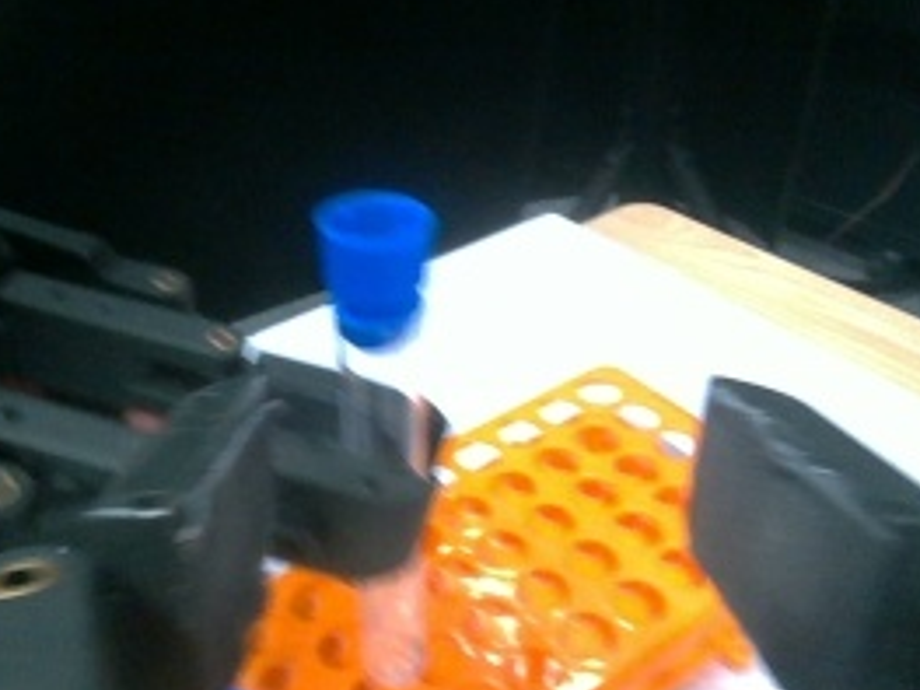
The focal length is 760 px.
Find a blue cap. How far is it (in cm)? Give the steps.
Position in the image: (376, 225)
Edge pixels: (323, 267), (421, 267)
Apparent span = 421 − 323 = 98 px
True span ≈ 1.4 cm
Distance = focal length × true span / apparent span = 760 × 1.4 / 98 = 10.9 cm
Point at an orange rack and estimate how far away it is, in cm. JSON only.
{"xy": [582, 621], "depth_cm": 25.4}
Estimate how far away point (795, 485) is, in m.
0.074
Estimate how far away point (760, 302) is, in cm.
49.3
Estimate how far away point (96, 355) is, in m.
0.152
